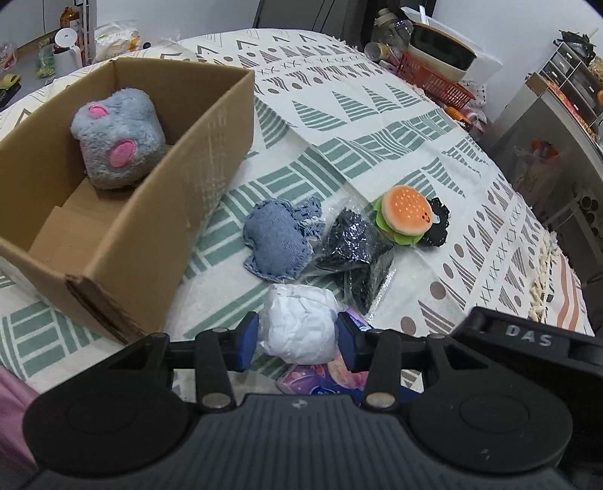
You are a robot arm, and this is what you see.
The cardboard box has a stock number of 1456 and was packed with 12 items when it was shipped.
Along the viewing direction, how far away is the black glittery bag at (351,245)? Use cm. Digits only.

20.2

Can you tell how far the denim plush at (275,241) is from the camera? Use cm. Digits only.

19.3

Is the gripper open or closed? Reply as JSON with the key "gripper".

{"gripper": "open"}

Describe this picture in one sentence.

A black gripper with blue fingertips is at a crumpled white item on a patterned tablecloth, with a cardboard box holding a fuzzy grey toy on the left and several small objects nearby.

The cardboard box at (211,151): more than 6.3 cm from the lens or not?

yes

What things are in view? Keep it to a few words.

Cardboard box, fuzzy grey toy, burger toy, blue fabric, black item in clear plastic, crumpled white item, red basket, gripper

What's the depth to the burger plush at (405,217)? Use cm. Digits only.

21.4

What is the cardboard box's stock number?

The cardboard box's stock number is 1456.

